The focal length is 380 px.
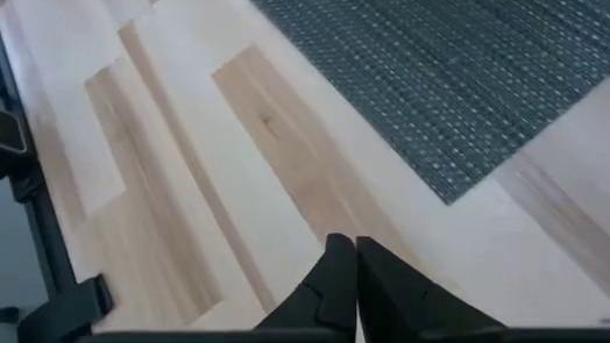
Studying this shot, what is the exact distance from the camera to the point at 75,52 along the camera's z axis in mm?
325

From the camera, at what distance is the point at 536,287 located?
16.3 centimetres

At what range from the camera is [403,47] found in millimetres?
229

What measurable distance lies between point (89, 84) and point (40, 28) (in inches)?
4.07

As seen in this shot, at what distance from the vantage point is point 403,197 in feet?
0.644

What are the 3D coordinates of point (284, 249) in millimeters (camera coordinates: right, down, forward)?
(-11, 43, 206)

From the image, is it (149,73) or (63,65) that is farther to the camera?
(63,65)

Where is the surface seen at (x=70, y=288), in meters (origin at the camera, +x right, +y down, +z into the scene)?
(-0.144, 0.072, 0.233)

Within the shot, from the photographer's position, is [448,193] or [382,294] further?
[448,193]

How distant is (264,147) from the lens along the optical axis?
234 millimetres

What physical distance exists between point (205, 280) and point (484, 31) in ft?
0.698

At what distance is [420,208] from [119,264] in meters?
0.183

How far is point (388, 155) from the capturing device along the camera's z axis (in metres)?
0.207

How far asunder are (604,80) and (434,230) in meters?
0.114

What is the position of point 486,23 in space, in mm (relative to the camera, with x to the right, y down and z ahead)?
(104, -85, 218)

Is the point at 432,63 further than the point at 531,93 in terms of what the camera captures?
Yes

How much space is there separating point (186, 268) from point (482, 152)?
17.5cm

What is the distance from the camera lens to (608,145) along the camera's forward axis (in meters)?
0.175

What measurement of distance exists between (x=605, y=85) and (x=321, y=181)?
0.152 meters

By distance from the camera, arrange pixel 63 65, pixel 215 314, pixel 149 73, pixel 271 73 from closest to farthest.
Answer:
1. pixel 215 314
2. pixel 271 73
3. pixel 149 73
4. pixel 63 65

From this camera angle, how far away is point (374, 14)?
24.5 cm

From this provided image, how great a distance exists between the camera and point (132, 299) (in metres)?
0.223

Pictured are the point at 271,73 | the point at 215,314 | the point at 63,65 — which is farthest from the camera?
the point at 63,65
